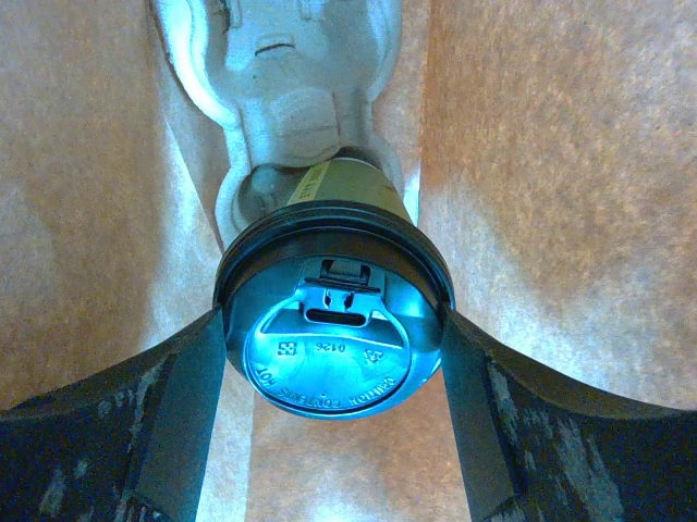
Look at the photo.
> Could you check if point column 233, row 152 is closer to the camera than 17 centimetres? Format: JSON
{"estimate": false}
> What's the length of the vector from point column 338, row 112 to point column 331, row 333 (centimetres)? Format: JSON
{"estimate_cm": 14.7}
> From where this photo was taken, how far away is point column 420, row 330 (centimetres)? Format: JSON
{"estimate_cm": 13.6}
